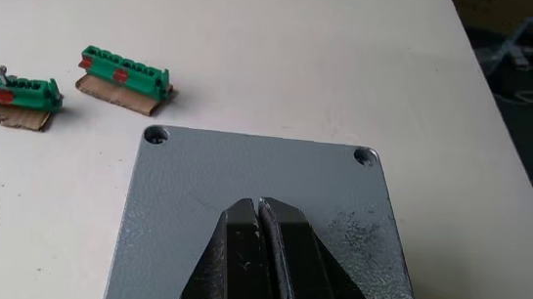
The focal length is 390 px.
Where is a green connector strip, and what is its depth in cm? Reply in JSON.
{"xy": [147, 80], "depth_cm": 20.3}
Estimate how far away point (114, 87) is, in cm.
21.2
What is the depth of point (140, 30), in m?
0.250
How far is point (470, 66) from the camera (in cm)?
26.9
